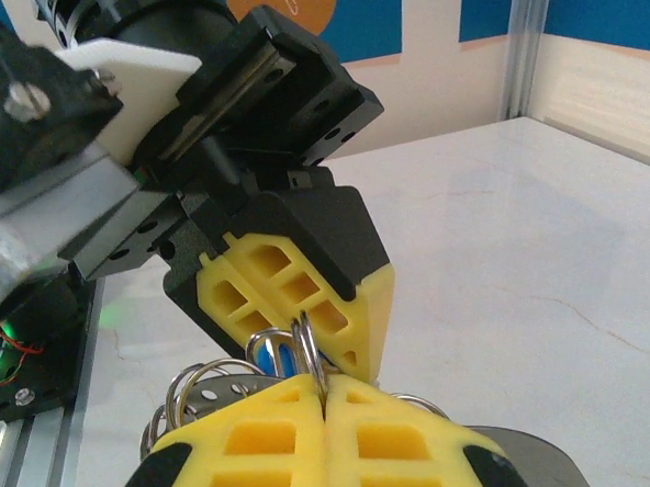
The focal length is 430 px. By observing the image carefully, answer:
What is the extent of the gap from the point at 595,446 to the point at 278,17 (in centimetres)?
31.3

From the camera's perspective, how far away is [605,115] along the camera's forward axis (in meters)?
0.66

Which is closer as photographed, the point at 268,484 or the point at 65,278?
the point at 268,484

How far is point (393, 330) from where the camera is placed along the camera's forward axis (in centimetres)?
37.5

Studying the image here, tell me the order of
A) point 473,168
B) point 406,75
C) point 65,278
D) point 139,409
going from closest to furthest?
point 139,409 < point 65,278 < point 473,168 < point 406,75

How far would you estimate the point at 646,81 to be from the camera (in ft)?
1.94

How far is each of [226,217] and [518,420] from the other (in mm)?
272

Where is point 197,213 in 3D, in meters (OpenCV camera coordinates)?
(-0.035, -0.008, 0.119)

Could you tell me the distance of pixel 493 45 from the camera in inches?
29.78

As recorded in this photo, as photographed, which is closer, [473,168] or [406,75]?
[473,168]

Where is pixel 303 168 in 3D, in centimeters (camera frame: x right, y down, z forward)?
(-0.7, -2.6, 14.9)

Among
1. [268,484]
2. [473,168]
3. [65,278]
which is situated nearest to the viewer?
[268,484]

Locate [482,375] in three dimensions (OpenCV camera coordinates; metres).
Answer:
(0.120, 0.101, 0.328)

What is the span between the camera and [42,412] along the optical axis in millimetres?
336

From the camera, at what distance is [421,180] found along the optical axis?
0.60 metres

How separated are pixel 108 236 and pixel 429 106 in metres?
0.73

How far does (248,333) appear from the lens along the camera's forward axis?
0.13 meters

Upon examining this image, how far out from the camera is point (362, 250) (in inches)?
5.27

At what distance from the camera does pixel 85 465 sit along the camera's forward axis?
295 mm

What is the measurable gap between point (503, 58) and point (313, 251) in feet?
2.66

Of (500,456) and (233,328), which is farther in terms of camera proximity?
(233,328)

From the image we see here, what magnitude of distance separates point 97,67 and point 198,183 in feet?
0.13

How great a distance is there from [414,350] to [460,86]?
1.924 feet
